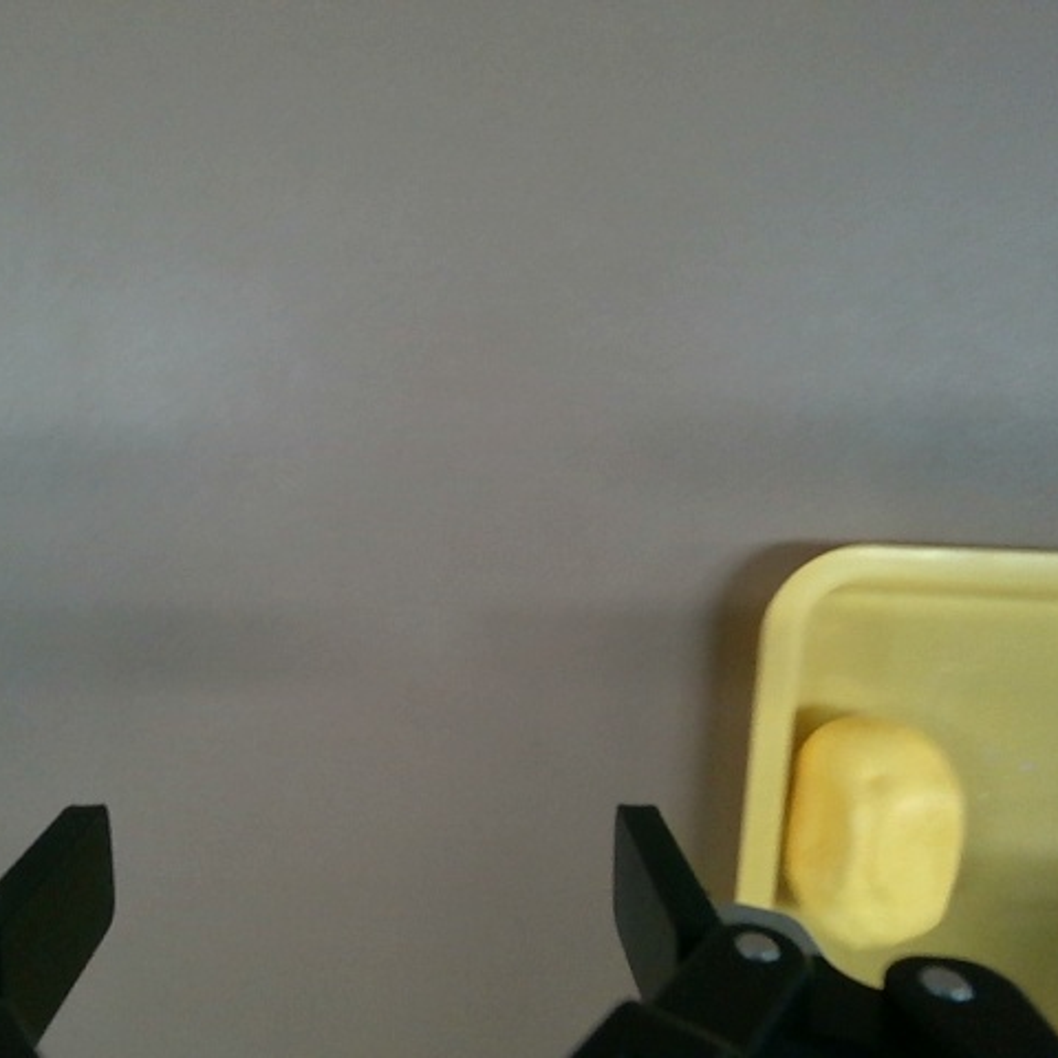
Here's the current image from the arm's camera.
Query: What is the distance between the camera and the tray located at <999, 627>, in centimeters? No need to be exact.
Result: Maybe 35 centimeters.
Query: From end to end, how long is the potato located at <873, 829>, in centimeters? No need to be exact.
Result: It comes to about 9 centimeters.
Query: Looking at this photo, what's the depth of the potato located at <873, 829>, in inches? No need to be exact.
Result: About 13 inches.
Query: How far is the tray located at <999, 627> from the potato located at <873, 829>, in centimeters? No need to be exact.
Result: 10 centimeters or so.
